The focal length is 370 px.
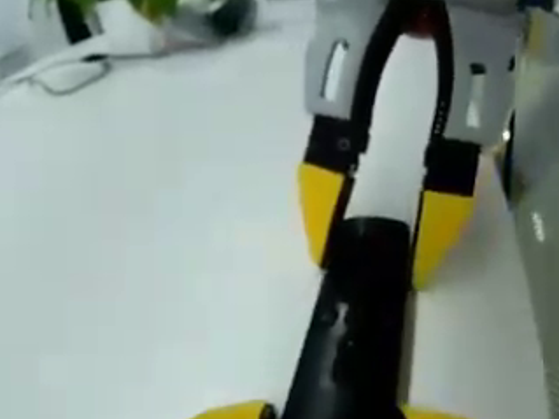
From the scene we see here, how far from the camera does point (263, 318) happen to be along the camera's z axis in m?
0.164

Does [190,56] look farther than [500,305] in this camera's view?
Yes

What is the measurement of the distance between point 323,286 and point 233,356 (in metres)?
0.050

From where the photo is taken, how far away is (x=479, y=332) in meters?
0.141

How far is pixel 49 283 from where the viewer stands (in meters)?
0.191

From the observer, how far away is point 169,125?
13.77 inches

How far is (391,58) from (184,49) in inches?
14.78

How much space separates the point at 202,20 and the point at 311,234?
576 millimetres

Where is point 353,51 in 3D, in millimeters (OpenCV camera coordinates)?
(29, -67, 145)

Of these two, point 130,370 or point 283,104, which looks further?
point 283,104

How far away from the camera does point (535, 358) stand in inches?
4.87

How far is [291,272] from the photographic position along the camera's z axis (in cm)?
18.6

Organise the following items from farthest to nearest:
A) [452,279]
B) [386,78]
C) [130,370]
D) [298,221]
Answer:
[386,78]
[298,221]
[452,279]
[130,370]

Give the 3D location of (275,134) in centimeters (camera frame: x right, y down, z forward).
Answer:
(-0.4, -6.4, 31.0)

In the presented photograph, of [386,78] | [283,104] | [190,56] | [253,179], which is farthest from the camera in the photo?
[190,56]

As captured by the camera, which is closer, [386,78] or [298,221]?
[298,221]

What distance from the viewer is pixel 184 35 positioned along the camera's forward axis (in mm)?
611

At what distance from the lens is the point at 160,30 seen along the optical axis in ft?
1.998

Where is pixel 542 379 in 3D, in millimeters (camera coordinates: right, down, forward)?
(108, 73, 115)

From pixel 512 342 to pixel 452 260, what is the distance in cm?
5.7

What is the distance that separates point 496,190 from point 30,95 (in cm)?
76.0

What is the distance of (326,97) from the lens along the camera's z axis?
0.508 ft

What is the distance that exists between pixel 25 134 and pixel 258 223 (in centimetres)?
39.3
